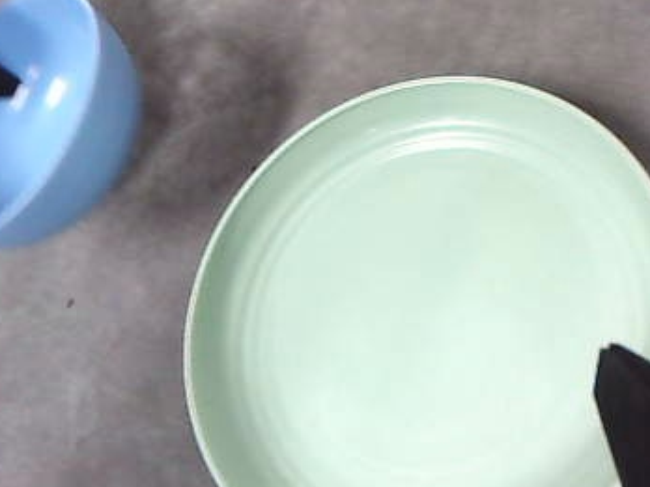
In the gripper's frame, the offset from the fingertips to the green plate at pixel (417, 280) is 54 mm to the right, 95 mm down and 202 mm forward.
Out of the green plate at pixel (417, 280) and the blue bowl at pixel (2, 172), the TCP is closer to the green plate.
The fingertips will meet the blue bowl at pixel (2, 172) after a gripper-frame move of 156 mm to the left, 97 mm down and 329 mm forward.
